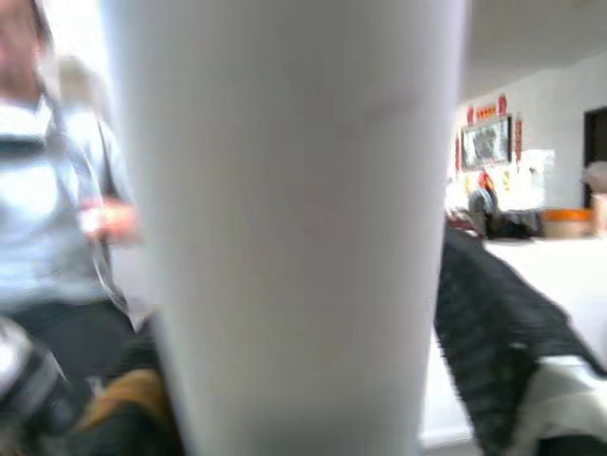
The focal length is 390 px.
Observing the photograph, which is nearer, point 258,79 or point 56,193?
point 258,79

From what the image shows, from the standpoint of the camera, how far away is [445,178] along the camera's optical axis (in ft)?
0.204

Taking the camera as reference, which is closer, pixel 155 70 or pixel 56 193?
pixel 155 70

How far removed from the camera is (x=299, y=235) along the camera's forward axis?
0.052 m

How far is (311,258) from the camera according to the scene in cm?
5.3

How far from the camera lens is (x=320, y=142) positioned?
0.159ft

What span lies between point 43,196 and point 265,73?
1001 mm

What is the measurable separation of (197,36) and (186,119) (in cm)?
1.0

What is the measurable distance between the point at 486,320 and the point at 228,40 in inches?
2.34

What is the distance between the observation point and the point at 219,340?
61 mm

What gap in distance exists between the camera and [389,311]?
0.197 ft

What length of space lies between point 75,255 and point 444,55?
101.1 cm

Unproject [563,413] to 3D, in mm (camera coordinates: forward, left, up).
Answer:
(60, -41, -30)

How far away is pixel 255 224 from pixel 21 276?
3.394ft

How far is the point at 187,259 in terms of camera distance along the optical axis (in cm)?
6.0

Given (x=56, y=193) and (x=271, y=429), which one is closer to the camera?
(x=271, y=429)

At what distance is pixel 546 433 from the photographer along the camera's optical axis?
6.2 cm

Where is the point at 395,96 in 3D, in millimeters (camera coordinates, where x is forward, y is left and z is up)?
(49, -12, 16)

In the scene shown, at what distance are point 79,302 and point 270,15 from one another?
102.2 centimetres

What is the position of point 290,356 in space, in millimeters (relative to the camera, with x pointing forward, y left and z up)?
(58, 2, -21)

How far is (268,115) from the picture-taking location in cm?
4.8
